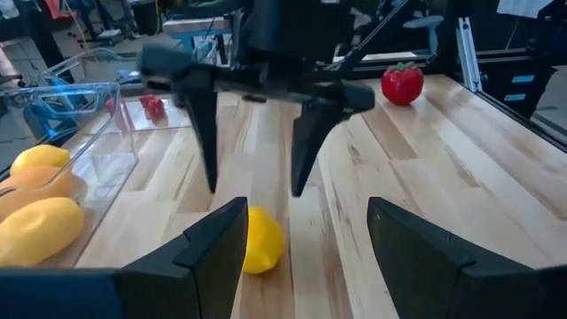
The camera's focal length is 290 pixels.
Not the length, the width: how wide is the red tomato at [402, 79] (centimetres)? About 6.6 centimetres, judging by the image.
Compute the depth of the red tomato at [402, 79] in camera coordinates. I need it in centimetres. Looks like 46.6 centimetres.
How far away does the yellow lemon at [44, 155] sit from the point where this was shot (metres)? Maybe 0.334 metres.
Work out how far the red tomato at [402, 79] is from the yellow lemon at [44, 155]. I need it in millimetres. Roughly 508 millimetres.
